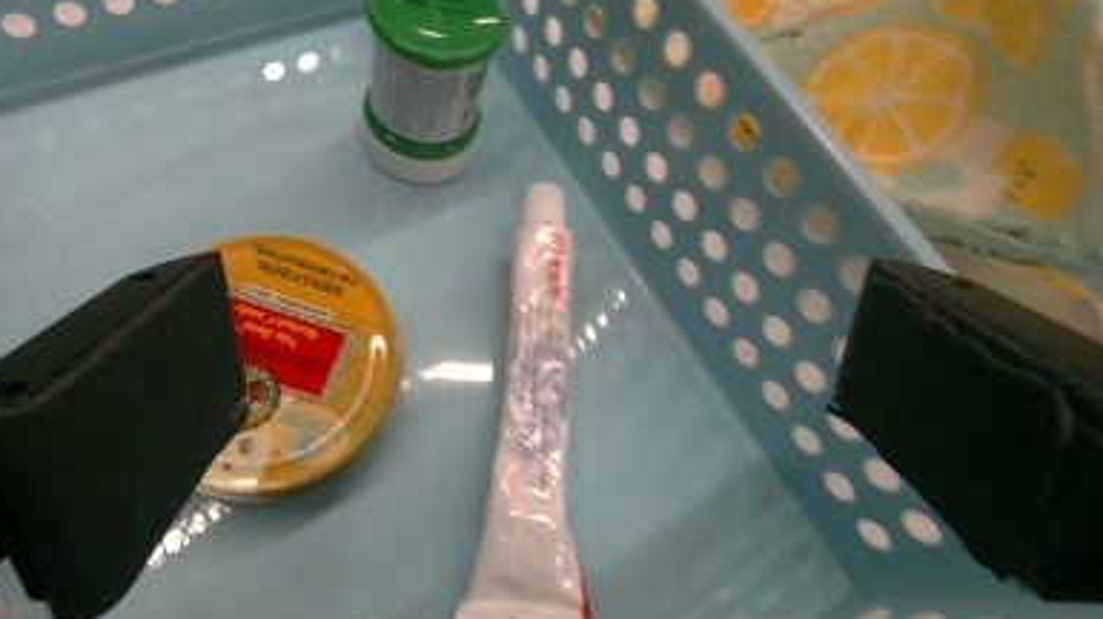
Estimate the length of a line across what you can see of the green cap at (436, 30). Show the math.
True size ≈ 3.6 cm
Edge pixels: (373, 30), (502, 30)
Apparent size = 502 − 373 = 129 px
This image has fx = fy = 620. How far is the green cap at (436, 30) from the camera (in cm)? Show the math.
Distance from the camera = focal length × true size / apparent size = 620 × 3.6 / 129 = 17.3 cm
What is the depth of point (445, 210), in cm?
21.3
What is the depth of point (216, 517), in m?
0.165
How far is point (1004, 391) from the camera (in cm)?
6.2
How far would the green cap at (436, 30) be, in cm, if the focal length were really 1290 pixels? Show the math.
Distance from the camera = focal length × true size / apparent size = 1290 × 3.6 / 129 = 36.0 cm
